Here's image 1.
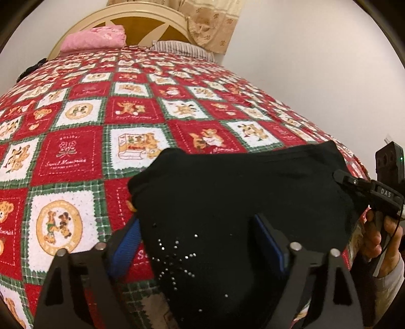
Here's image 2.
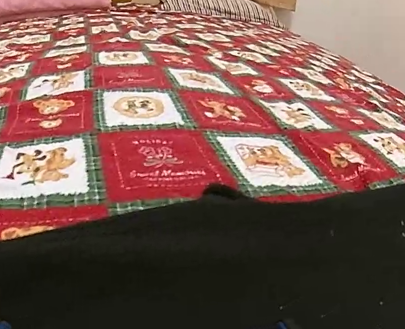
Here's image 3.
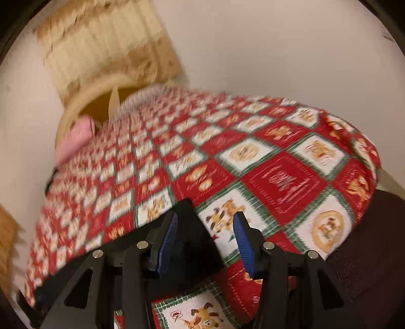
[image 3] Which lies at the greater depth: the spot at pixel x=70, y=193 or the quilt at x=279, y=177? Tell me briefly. The spot at pixel x=70, y=193 is the farther one.
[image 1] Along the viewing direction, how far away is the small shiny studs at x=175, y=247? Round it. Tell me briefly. That's 9 cm.
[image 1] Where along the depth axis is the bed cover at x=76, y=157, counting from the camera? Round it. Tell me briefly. Its depth is about 13 cm.
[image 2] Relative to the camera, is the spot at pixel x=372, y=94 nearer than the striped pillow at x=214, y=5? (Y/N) Y.
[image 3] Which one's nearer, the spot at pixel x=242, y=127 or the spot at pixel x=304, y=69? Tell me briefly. The nearer one is the spot at pixel x=242, y=127.
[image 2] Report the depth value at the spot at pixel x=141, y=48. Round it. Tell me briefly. 54 cm from the camera.
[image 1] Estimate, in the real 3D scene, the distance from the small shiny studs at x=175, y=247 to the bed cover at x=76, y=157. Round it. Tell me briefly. Around 14 cm.
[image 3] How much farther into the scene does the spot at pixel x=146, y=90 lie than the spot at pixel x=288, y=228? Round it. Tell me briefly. It's 122 cm deeper.
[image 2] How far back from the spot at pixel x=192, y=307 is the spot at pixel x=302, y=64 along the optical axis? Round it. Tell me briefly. Just about 54 cm.
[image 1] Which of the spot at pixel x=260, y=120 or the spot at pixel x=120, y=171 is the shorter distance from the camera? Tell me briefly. The spot at pixel x=120, y=171, it seems.
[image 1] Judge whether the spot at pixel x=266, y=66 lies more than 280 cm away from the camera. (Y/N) N.
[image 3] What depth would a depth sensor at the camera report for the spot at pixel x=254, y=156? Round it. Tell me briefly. 27 cm from the camera.
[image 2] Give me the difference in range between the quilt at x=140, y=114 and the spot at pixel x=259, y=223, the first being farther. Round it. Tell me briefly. The gap is 11 cm.
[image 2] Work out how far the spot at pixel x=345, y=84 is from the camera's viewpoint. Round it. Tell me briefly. Looks like 61 cm.
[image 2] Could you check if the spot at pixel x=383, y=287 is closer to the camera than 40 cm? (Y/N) Y.
